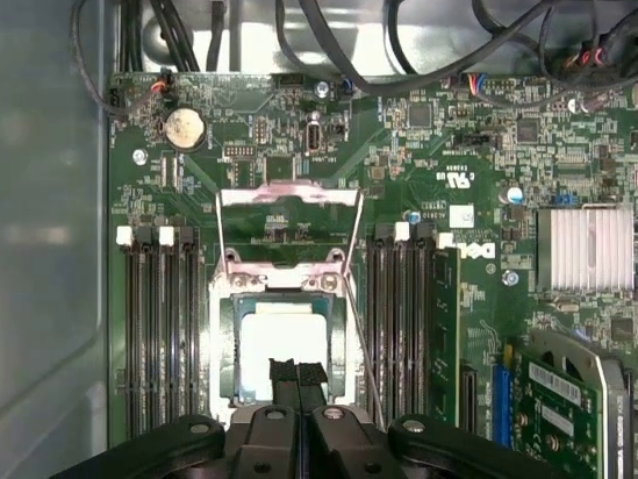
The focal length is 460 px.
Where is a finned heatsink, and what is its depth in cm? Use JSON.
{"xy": [586, 245], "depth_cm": 23.6}
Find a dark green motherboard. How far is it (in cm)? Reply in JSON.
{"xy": [482, 199], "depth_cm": 24.4}
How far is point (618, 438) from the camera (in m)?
0.173
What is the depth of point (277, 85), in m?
0.242
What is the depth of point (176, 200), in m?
0.241
